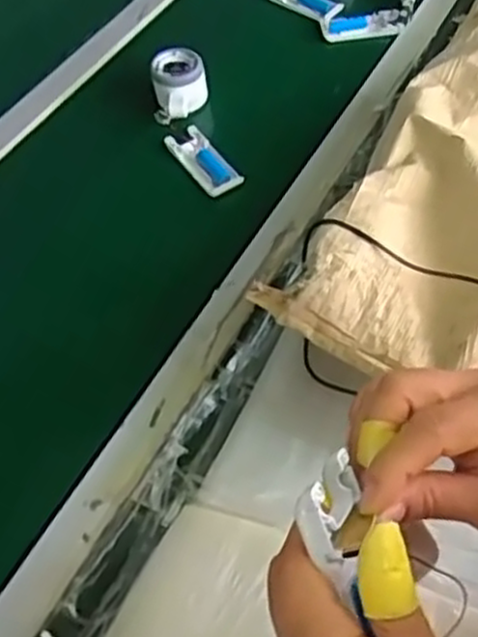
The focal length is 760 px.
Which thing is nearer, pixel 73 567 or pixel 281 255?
pixel 73 567

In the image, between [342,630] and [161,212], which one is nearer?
[342,630]

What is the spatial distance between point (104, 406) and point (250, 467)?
267 millimetres

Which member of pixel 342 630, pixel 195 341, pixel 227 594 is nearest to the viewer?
pixel 342 630

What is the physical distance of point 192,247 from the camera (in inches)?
31.34

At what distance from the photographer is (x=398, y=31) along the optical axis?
0.913 m

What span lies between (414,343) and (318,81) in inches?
18.25

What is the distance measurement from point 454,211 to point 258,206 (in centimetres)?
26.0

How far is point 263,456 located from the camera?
637 millimetres

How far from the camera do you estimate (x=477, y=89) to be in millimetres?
730

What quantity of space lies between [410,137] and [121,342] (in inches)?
14.84

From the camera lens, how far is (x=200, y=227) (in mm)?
790

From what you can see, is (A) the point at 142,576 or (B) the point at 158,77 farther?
(B) the point at 158,77

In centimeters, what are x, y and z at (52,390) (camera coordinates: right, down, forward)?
(-19.1, 7.2, 85.2)

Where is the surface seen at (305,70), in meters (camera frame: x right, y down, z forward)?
(0.082, -0.307, 0.910)

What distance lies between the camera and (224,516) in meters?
0.604

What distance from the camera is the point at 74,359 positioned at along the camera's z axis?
846 mm

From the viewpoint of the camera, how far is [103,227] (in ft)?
2.642

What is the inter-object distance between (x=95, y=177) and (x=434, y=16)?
48.2 centimetres

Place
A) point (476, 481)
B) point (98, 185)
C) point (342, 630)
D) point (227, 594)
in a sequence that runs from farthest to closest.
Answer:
point (98, 185), point (227, 594), point (476, 481), point (342, 630)

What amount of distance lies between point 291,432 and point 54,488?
1.057 ft

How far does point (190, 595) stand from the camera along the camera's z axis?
56.9cm

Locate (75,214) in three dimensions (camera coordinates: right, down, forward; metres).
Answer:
(-0.163, -0.109, 0.805)
